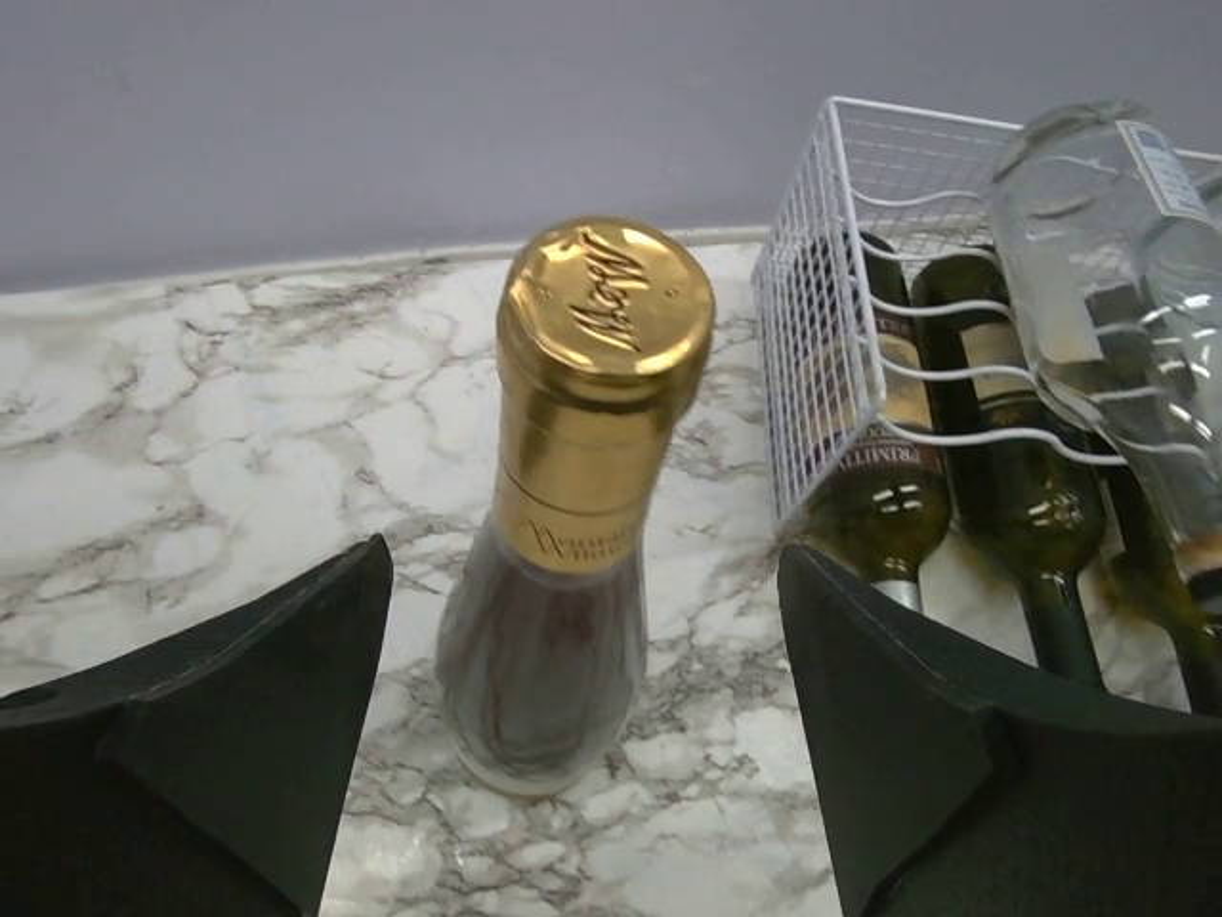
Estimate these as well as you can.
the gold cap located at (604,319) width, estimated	24 millimeters
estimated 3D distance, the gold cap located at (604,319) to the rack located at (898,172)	415 millimeters
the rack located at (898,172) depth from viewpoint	439 millimeters
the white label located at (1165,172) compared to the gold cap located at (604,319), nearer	The gold cap
